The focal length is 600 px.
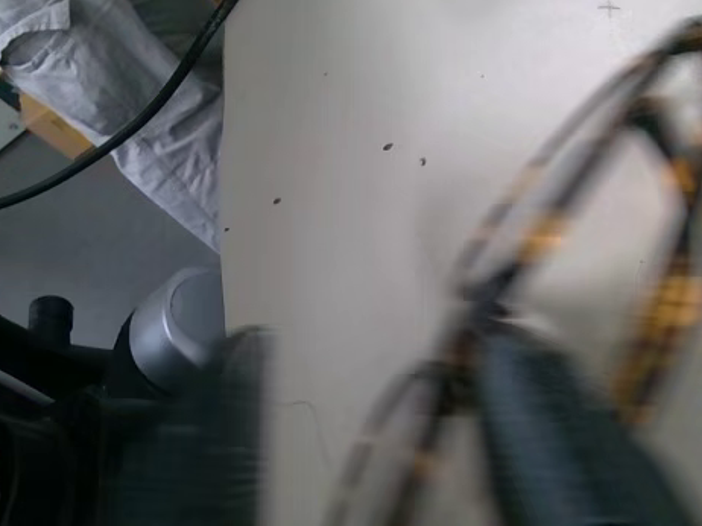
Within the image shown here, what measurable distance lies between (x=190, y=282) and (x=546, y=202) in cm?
28.3

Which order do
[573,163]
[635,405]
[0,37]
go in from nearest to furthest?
[635,405] < [573,163] < [0,37]

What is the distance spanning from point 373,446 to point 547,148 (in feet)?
0.26

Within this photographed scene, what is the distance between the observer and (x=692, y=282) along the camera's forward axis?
113 millimetres

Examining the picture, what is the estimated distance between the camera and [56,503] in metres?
0.21

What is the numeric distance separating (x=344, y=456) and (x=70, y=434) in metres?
0.15

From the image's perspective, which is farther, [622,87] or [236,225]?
[236,225]

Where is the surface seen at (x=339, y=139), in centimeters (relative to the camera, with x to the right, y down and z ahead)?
(-0.4, -3.9, 19.1)

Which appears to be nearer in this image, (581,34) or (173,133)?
(581,34)

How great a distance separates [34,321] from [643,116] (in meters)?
0.53

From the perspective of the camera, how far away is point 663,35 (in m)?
0.14

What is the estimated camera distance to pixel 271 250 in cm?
18.5

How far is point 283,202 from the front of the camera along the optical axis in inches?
7.55

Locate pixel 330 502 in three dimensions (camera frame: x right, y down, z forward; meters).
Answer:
(-0.005, 0.054, 0.132)

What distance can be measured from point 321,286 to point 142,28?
764 millimetres

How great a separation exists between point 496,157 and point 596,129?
23 millimetres

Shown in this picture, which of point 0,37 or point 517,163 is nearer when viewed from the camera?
point 517,163

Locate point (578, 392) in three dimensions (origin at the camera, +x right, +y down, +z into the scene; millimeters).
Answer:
(28, 16, 75)

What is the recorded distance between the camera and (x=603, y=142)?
0.445 feet

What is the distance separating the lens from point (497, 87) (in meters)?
0.16

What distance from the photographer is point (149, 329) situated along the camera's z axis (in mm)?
355

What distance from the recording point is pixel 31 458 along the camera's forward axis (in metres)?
0.21

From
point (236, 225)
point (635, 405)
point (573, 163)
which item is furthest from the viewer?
point (236, 225)
